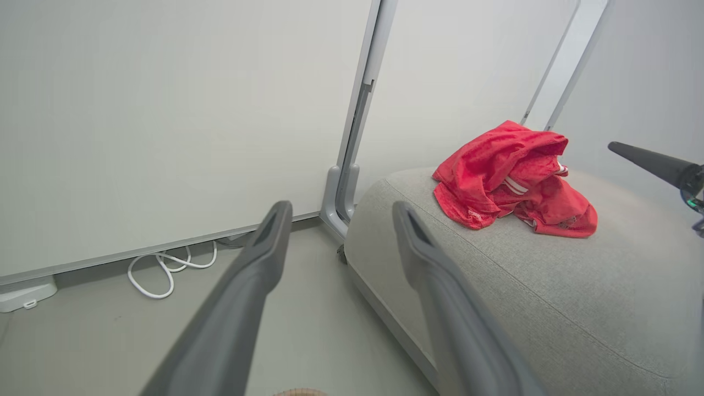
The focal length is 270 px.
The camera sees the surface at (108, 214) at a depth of 52 centimeters.
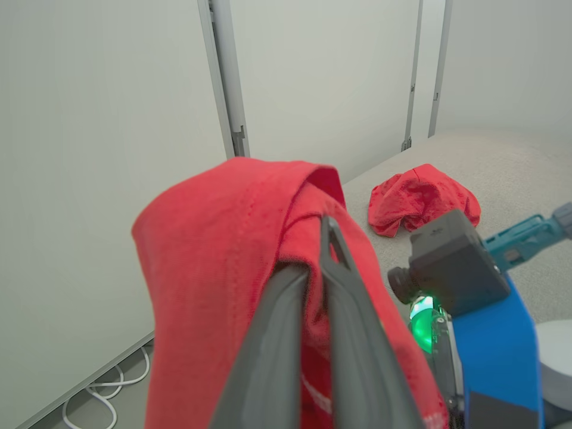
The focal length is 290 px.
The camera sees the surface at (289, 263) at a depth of 8 centimeters.
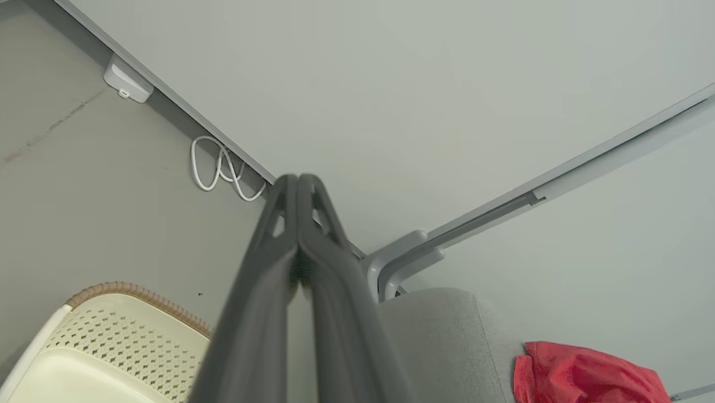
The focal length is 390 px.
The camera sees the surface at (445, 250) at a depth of 102 centimeters.
